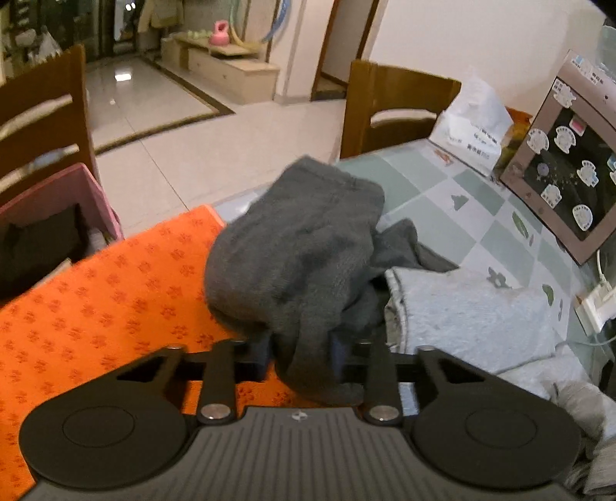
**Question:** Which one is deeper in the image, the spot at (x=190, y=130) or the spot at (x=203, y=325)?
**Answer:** the spot at (x=190, y=130)

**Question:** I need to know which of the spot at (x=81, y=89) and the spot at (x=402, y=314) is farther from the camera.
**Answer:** the spot at (x=81, y=89)

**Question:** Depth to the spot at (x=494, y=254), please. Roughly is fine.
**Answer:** around 31cm

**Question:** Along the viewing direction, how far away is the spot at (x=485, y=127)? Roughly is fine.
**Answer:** around 43cm

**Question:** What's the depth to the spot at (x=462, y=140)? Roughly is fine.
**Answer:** around 44cm

